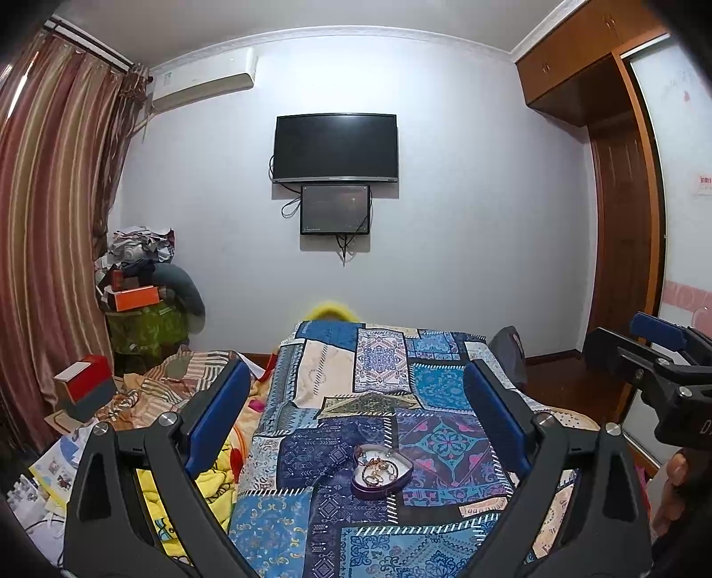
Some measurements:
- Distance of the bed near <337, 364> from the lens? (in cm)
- Looks like 82.6 cm.
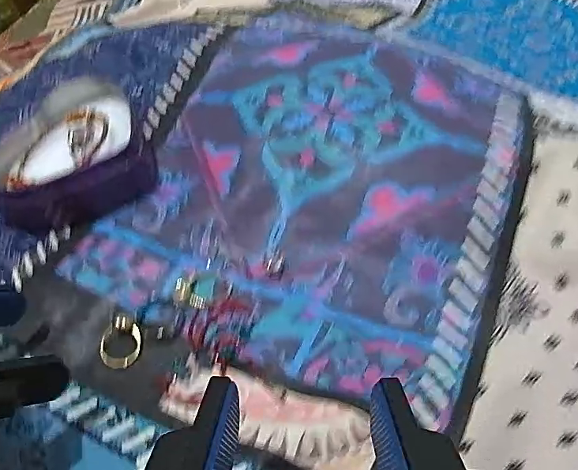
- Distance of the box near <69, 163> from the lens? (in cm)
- Looks like 24.5 cm.
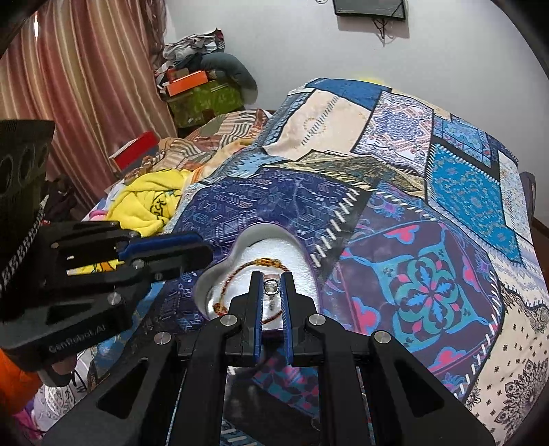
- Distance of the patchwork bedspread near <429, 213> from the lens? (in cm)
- Looks like 19.3 cm.
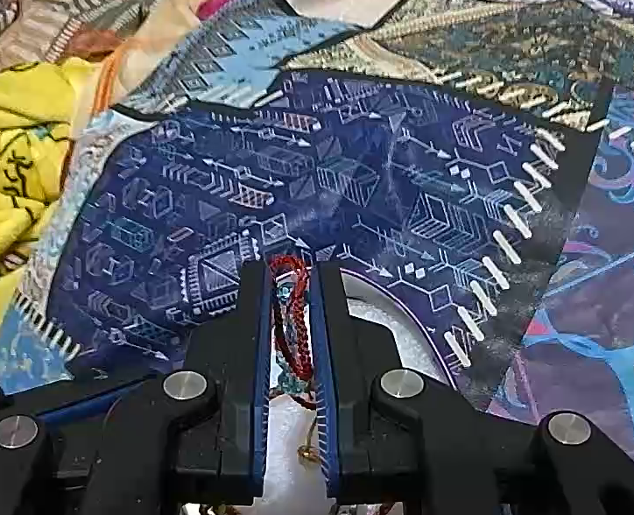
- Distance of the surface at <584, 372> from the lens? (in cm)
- Looks like 16.4 cm.
